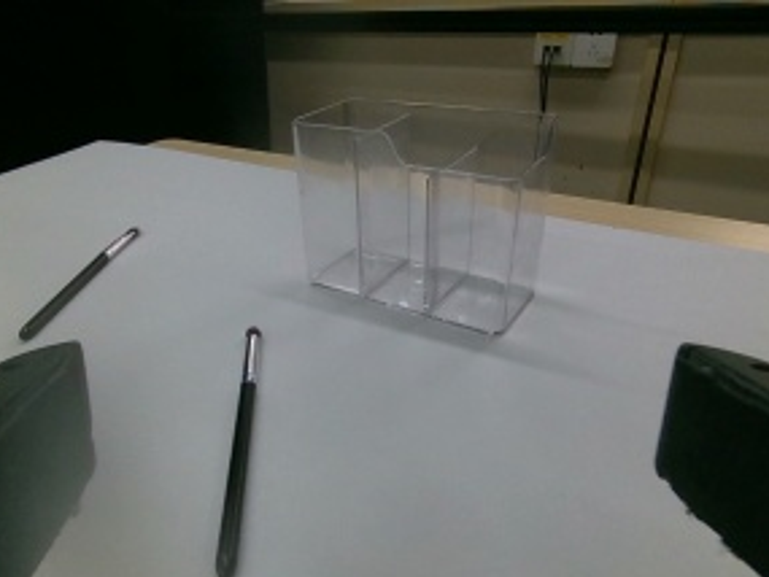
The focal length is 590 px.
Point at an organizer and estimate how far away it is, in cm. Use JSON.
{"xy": [422, 176], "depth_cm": 28.5}
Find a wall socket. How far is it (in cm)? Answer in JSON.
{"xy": [581, 49], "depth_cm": 131.4}
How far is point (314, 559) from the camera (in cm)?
20.2
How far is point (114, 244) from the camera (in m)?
0.440
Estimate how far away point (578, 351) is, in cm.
29.1
